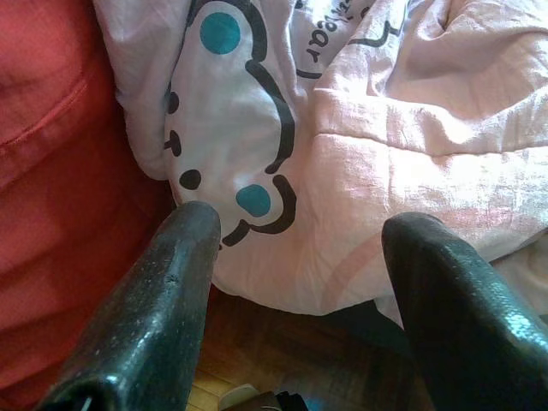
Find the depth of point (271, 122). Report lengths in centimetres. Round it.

25

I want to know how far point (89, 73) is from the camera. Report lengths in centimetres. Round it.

25

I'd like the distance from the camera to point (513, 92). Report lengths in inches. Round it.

7

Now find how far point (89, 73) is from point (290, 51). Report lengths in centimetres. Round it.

15

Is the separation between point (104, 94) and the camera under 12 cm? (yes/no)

no

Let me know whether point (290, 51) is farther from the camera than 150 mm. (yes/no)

yes

